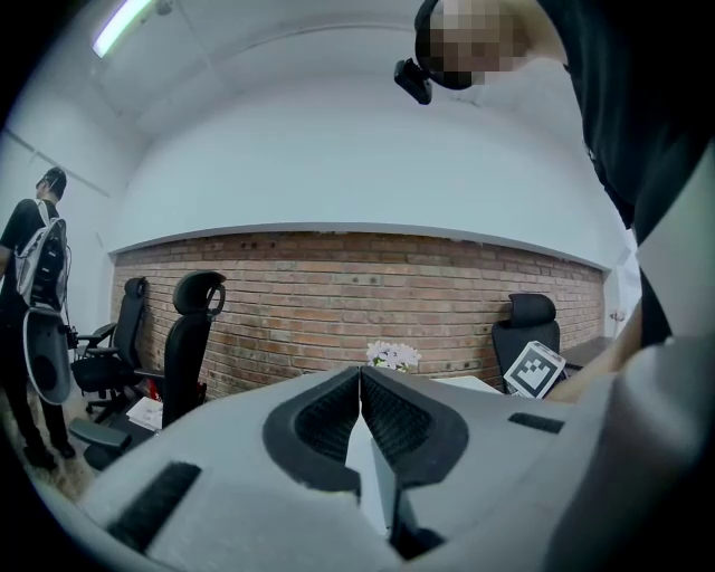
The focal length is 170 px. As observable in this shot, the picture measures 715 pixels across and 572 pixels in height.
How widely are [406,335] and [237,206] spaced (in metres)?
1.089

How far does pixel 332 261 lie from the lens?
824mm

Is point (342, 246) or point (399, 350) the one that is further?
point (342, 246)

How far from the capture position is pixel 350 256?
826 millimetres

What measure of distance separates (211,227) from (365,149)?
0.935 metres

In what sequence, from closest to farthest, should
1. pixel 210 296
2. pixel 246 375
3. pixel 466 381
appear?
pixel 210 296
pixel 466 381
pixel 246 375

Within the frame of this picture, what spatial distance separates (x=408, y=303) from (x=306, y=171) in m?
0.837

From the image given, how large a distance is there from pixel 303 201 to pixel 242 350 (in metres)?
0.825

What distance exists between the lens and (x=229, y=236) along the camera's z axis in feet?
2.830

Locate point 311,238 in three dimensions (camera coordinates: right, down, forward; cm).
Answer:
(-24.4, -24.3, 84.4)

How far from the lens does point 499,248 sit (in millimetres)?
819

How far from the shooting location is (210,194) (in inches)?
29.62

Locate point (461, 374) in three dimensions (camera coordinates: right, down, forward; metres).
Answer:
(0.536, 0.464, 0.726)

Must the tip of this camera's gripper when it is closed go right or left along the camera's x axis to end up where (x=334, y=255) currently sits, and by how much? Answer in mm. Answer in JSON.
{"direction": "left", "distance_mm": 125}

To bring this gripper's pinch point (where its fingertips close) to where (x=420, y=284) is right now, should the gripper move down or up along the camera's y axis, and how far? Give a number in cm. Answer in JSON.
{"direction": "up", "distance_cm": 5.7}

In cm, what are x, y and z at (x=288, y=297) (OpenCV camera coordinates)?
(-34.5, 6.4, 80.4)

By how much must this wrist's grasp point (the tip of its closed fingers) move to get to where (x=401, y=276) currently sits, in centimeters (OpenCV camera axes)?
(20.6, -9.5, 69.7)

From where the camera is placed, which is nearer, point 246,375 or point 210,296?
point 210,296

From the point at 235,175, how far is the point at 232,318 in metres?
0.836

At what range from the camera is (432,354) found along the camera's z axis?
0.748 meters

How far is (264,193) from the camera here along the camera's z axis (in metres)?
0.733

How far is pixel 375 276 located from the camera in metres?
0.809

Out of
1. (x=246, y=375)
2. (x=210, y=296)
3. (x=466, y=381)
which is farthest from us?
(x=246, y=375)

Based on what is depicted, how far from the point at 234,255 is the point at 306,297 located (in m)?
0.529

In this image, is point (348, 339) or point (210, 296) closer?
point (210, 296)

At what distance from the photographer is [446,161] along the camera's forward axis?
2.421 feet

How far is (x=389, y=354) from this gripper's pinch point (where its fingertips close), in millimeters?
520
